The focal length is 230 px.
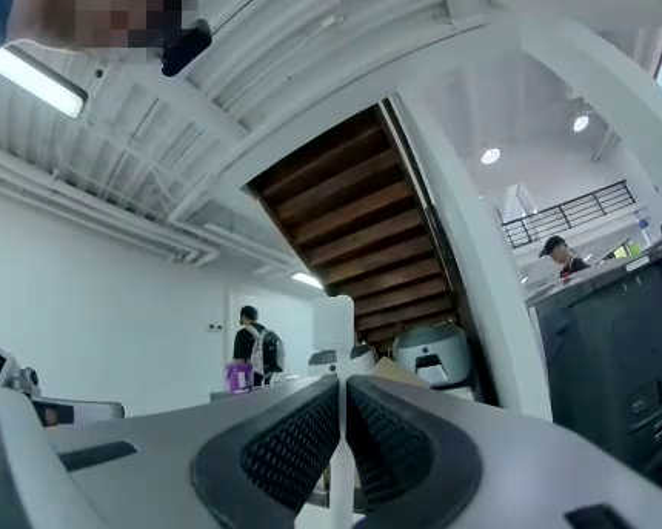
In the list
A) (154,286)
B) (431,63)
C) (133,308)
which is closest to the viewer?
(431,63)

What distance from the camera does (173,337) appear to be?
2140 millimetres

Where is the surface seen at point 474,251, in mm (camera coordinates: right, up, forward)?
(550, 48, 795)

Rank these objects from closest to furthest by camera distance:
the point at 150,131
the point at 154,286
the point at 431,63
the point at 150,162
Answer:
the point at 431,63
the point at 150,131
the point at 150,162
the point at 154,286

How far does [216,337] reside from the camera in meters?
2.545

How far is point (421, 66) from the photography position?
3.317ft

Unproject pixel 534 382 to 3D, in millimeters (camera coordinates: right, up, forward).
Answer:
(614, -366, 518)

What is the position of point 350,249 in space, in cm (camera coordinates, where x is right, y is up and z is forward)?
(17.4, 13.3, 209.7)

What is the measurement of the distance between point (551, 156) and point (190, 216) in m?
7.365

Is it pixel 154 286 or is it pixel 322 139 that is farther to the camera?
pixel 154 286

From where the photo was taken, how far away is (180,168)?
172.8 centimetres

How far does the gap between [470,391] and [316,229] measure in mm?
1676

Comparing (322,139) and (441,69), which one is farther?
(322,139)

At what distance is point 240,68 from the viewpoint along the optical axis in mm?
1127

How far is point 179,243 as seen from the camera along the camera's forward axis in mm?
2098

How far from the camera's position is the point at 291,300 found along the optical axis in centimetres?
378.1

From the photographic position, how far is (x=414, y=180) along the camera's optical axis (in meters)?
1.630

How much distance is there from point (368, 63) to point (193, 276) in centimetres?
268.4

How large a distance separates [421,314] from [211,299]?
2.451m

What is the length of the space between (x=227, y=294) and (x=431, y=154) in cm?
276.6

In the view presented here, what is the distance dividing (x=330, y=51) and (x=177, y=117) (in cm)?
113.1

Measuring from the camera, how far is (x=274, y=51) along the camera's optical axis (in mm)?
1068

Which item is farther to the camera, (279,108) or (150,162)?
(150,162)
